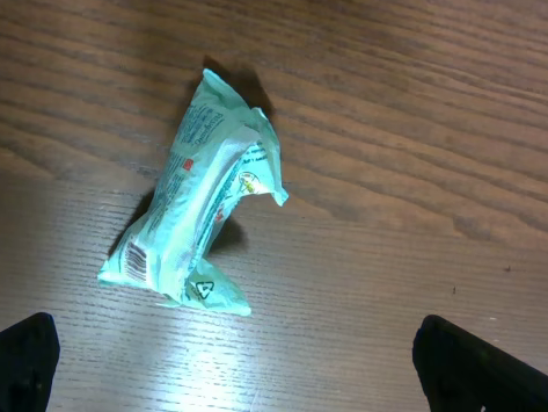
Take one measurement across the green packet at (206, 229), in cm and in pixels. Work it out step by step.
Actual size ≈ 10.5 cm
Endpoints: (168, 304), (265, 117)
Size in pixels = sqrt((265 - 168)^2 + (304 - 117)^2) = 211 px
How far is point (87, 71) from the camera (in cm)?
19.5
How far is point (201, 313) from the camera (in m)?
0.23
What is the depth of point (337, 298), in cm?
23.9
